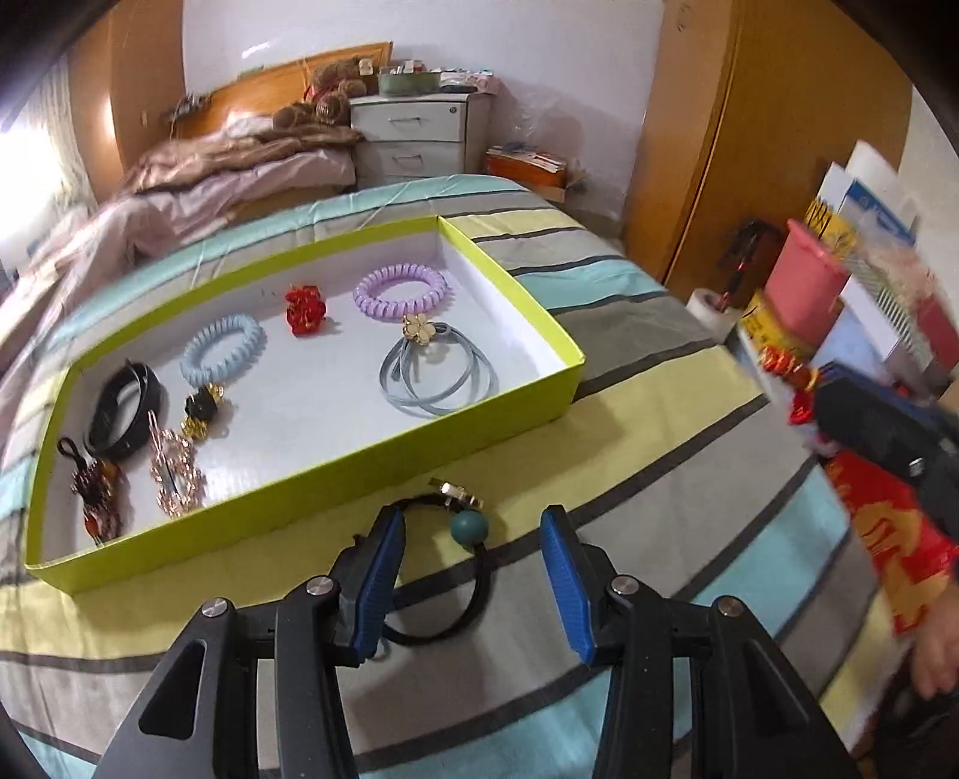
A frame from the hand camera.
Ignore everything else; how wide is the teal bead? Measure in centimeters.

1.3 cm

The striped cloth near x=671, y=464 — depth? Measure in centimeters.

14.8 cm

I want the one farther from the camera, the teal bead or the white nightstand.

the white nightstand

